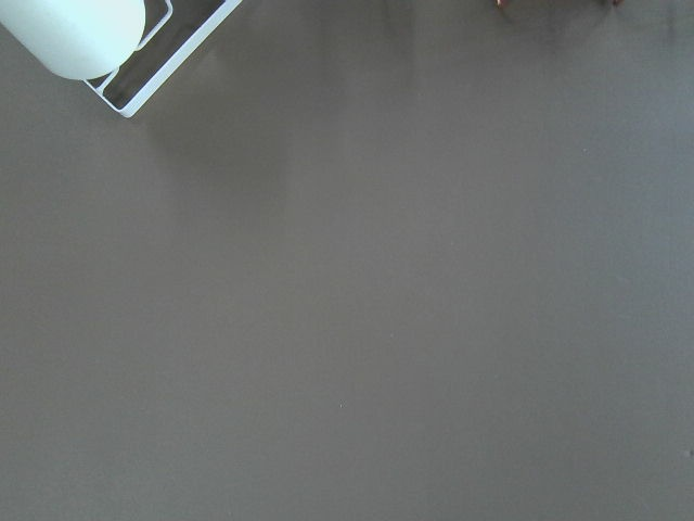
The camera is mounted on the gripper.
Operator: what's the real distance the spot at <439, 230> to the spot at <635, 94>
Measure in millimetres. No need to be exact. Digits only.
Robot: 183
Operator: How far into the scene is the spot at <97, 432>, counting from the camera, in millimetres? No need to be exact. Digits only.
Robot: 378
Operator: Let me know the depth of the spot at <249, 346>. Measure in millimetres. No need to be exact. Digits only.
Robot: 380
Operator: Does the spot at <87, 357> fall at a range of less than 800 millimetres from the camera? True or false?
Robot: True
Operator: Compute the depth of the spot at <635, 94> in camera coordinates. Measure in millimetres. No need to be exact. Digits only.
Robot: 384
